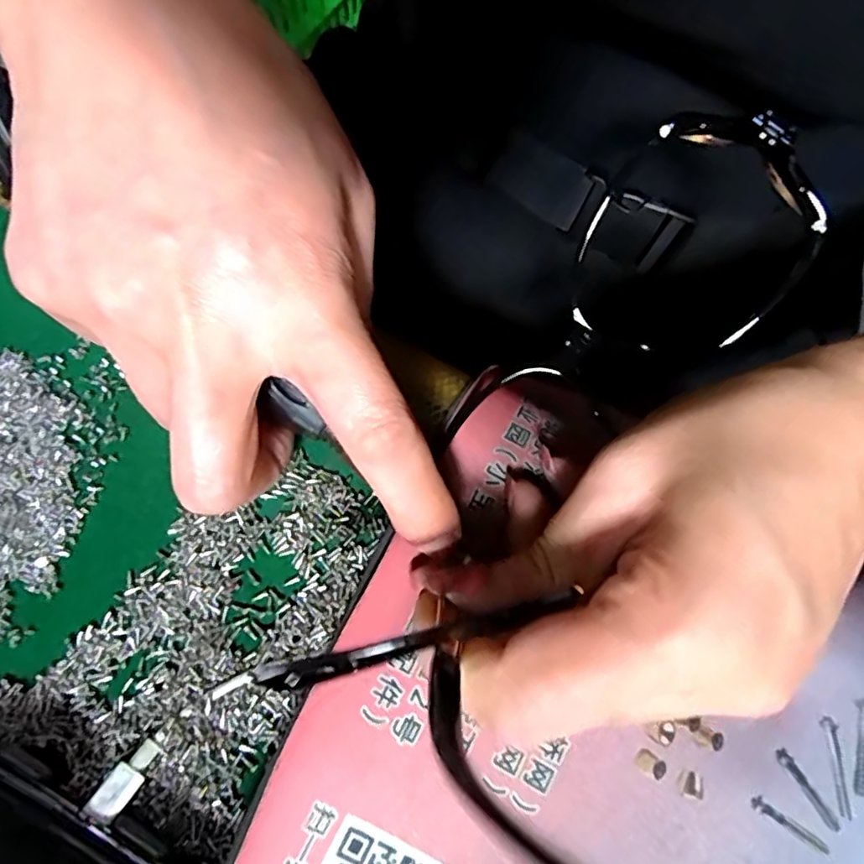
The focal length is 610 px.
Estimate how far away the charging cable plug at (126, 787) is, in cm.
16.5
